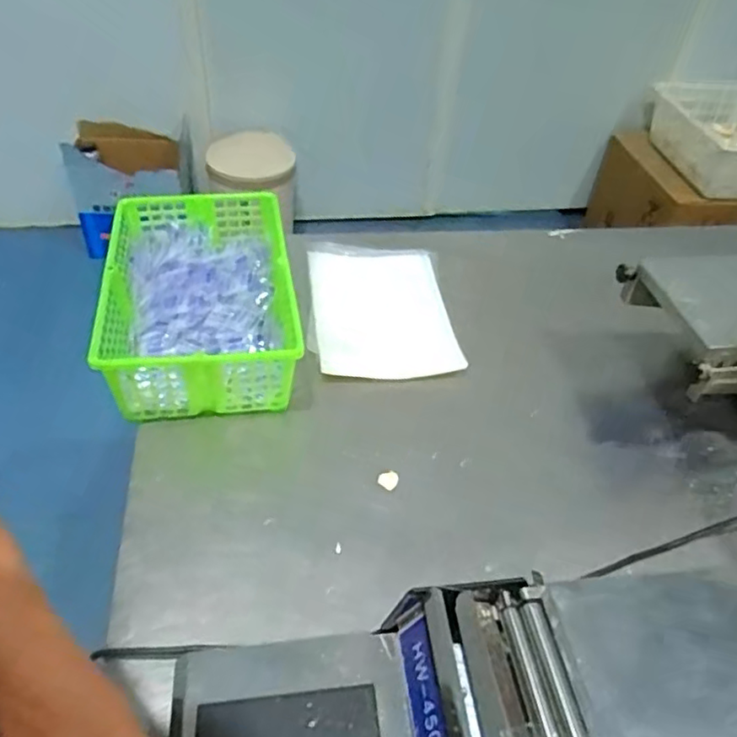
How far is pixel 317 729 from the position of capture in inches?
16.60

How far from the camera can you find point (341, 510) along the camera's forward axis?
0.636 m

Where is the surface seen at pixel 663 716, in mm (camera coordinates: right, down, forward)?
(193, 227, 407)

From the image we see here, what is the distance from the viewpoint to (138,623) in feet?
1.755

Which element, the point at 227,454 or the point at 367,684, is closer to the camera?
the point at 367,684

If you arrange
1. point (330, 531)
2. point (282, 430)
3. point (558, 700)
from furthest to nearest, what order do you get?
1. point (282, 430)
2. point (330, 531)
3. point (558, 700)

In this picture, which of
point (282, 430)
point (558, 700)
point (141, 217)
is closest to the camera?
point (558, 700)

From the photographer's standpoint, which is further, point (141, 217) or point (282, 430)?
point (141, 217)

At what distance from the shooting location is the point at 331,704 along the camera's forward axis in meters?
0.435

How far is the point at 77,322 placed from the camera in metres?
2.142

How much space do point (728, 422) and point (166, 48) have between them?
5.740 feet

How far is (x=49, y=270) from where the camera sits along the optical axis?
2.147 meters

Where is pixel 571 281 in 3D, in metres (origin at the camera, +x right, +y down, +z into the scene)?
(0.300, -0.129, 0.921)

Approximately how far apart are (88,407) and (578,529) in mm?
1767

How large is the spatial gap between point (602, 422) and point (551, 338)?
0.519 feet

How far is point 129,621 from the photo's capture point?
53.5 cm

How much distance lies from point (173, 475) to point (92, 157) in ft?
5.387

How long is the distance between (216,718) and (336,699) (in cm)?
8.4

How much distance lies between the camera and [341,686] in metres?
0.447

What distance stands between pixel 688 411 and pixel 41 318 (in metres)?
2.046

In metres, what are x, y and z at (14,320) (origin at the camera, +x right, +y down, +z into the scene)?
(-1.205, -0.162, 2.118)

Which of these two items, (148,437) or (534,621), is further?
(148,437)

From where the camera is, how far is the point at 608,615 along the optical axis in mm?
454
